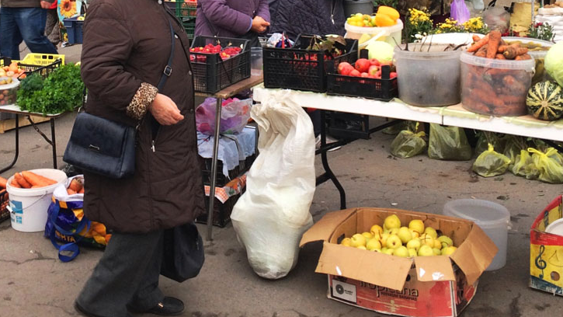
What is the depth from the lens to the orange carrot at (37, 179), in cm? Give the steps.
Edges: (21, 171), (54, 184)
Physical size across the view ≈ 22.4 cm
Apparent size = √((54 - 21)² + (184 - 171)²) = 35 px
Focal length ≈ 880 px
Distance = focal length · physical size / apparent size = 880 · 22.4 / 35 = 563.2 cm
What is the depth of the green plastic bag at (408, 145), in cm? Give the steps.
Edges: (391, 144), (427, 144)
Physical size across the view ≈ 28.4 cm
Apparent size = 427 - 391 = 36 px
Distance = focal length · physical size / apparent size = 880 · 28.4 / 36 = 694.2 cm
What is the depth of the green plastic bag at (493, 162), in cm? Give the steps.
Edges: (501, 153), (481, 176)
Physical size across the view ≈ 22.3 cm
Apparent size = √((501 - 481)² + (176 - 153)²) = 30 px
Distance = focal length · physical size / apparent size = 880 · 22.3 / 30 = 654.1 cm
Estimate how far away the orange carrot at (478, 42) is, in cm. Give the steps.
Edges: (466, 50), (491, 34)
Physical size across the view ≈ 14.8 cm
Apparent size = √((491 - 466)² + (50 - 34)²) = 30 px
Distance = focal length · physical size / apparent size = 880 · 14.8 / 30 = 434.1 cm
